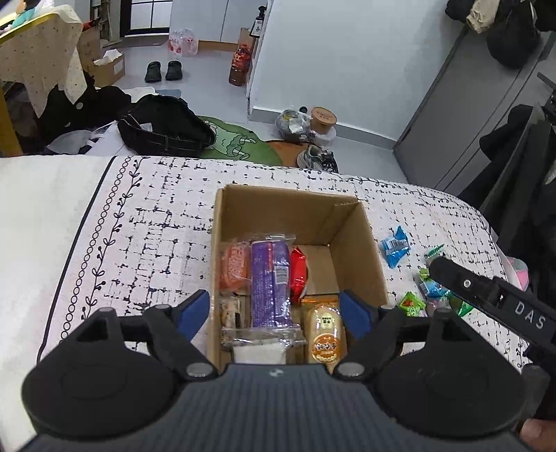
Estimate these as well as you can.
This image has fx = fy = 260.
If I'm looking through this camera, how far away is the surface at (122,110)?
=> 0.870 meters
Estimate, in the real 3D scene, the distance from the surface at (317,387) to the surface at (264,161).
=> 1.110 meters
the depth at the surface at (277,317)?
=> 0.242 meters
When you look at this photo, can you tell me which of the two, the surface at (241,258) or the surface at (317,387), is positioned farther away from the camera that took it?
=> the surface at (241,258)
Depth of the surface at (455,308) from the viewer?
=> 0.306 meters
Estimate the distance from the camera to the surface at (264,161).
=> 1.105 meters
